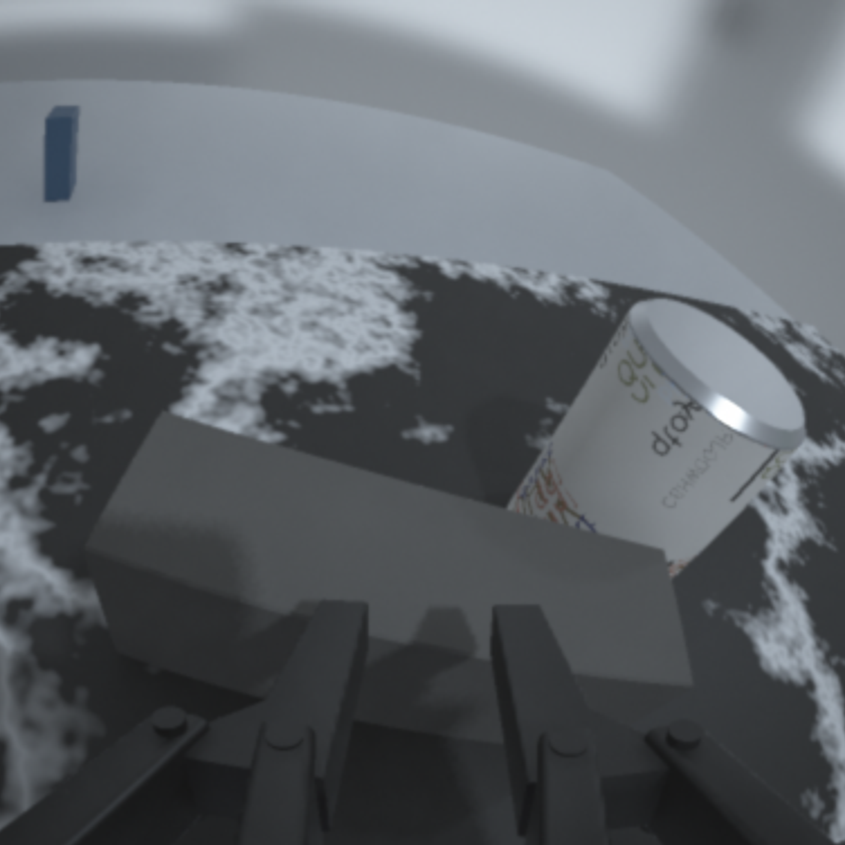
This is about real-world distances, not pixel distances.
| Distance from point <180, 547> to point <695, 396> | 13.7 cm |
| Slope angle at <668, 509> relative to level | 90° |
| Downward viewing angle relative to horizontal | 39° |
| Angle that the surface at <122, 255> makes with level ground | 0° |
